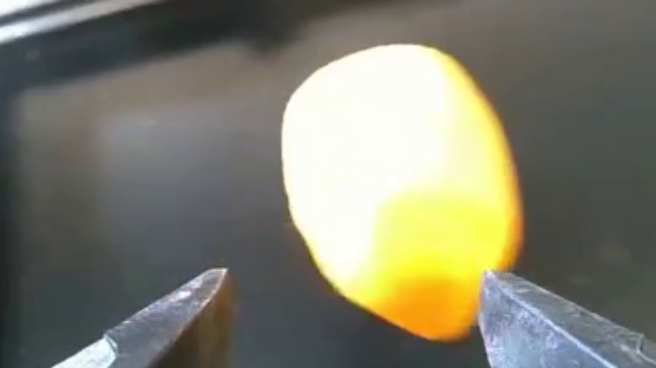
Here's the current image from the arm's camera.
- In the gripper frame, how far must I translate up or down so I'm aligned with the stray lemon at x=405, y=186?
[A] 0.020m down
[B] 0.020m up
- B
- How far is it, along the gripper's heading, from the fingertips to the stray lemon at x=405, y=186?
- 0.011m
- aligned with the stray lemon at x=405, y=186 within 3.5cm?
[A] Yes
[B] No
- A
